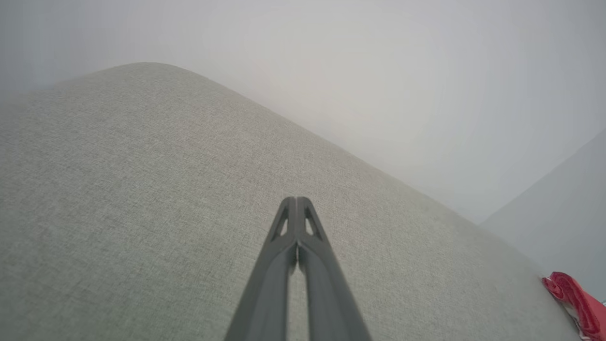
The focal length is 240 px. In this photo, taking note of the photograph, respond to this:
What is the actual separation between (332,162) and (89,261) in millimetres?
274

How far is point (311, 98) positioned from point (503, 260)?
479mm

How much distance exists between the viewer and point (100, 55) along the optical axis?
1.759 ft

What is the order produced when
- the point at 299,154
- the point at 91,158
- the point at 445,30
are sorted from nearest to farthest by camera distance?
the point at 91,158
the point at 299,154
the point at 445,30

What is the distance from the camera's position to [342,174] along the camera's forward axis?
325 mm

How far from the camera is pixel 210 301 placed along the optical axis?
16.6cm

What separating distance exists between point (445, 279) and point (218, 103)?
1.206 feet

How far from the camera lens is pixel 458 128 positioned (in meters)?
0.620

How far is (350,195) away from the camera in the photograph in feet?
0.983

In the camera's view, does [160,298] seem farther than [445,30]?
No

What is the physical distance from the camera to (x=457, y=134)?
631mm

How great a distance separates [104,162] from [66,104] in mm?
101

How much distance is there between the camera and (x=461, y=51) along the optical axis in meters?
0.511

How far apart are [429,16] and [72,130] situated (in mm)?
617

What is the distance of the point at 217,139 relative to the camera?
0.280 meters

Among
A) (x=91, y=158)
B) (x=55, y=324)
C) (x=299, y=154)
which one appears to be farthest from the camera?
(x=299, y=154)

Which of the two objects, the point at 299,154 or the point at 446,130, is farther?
the point at 446,130

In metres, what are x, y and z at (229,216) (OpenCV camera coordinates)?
(-0.066, 0.041, 0.212)

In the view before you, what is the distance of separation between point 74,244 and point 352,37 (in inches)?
21.95

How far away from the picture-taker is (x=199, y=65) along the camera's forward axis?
1.792 ft

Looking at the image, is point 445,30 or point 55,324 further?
point 445,30

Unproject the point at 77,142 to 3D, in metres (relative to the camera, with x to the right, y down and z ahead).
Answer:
(-0.203, -0.025, 0.201)

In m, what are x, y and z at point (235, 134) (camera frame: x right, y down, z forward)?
(-0.086, -0.046, 0.299)
